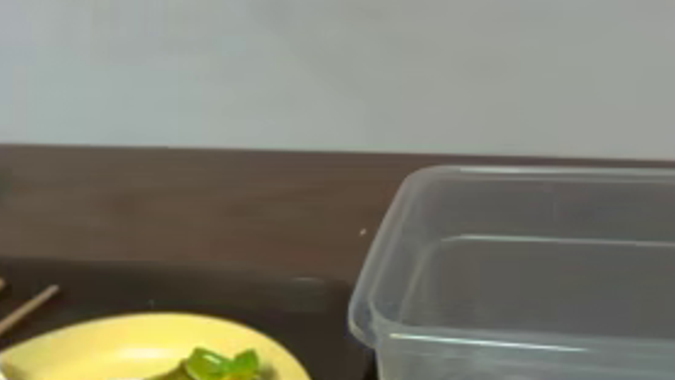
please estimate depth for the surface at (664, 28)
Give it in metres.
Estimated at 0.536 metres.

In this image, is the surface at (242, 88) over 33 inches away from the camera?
No

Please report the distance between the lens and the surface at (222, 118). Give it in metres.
About 0.662 metres from the camera.

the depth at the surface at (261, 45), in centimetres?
Looks like 62.3 centimetres.

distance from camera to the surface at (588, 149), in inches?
Looks like 23.2 inches.

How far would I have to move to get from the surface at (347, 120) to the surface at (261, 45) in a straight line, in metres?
Around 0.086 metres, point to point.

